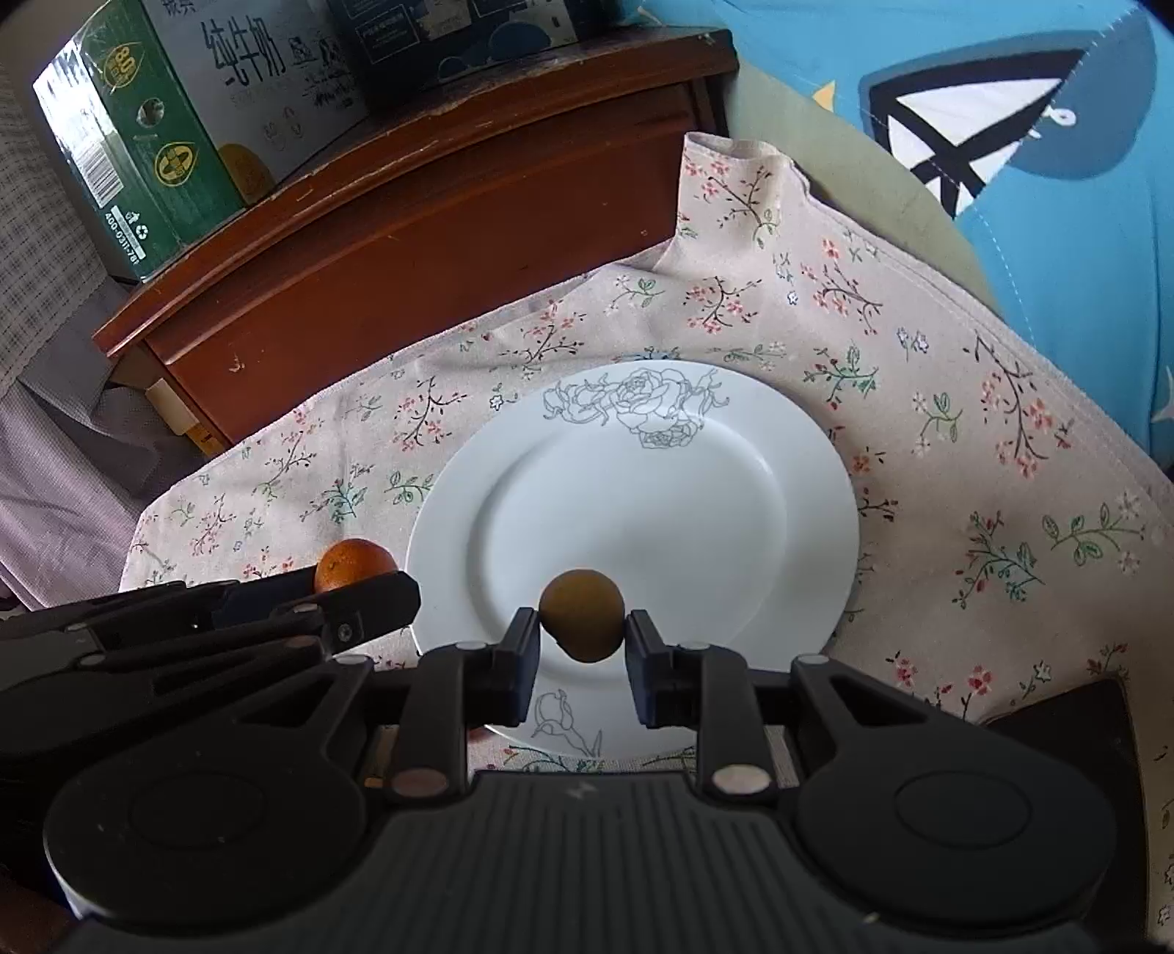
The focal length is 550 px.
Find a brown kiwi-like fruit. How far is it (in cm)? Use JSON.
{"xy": [580, 607], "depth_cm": 14.0}
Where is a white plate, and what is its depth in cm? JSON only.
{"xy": [682, 481], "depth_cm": 25.0}
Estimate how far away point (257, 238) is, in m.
0.270
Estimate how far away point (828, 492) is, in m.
0.213
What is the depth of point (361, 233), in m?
0.302
